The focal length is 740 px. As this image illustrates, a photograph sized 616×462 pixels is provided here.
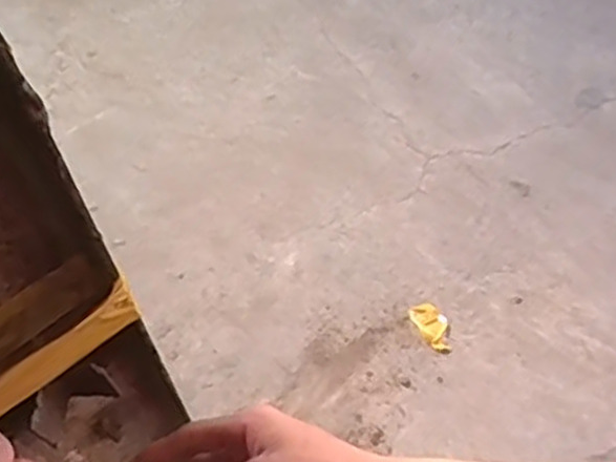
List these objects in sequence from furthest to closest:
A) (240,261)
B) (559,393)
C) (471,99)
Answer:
1. (471,99)
2. (240,261)
3. (559,393)

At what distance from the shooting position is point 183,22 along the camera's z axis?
6.608ft

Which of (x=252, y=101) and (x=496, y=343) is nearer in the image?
(x=496, y=343)

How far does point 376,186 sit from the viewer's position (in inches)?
69.90

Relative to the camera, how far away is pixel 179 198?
1748mm

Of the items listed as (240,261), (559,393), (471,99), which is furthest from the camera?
(471,99)

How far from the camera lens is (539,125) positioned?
1865 mm

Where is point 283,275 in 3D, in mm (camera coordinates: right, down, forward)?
(-54, 100, 1660)

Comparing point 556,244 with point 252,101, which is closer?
point 556,244

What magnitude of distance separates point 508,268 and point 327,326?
1.428ft

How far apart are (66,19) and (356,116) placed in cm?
84.4

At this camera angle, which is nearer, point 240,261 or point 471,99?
point 240,261

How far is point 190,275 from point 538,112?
0.971 m

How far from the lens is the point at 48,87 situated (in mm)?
1952

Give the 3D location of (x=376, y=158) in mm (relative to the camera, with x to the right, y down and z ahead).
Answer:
(170, -181, 1830)

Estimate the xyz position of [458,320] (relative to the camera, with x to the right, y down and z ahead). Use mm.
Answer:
(327, 195, 1599)

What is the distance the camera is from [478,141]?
1837 millimetres

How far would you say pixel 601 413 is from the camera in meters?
1.487

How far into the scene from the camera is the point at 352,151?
1.839 meters

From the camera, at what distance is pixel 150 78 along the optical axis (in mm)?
1949

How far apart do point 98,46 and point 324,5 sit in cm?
63.2

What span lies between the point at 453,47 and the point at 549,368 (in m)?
0.891

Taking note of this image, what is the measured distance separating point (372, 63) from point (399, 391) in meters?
0.886
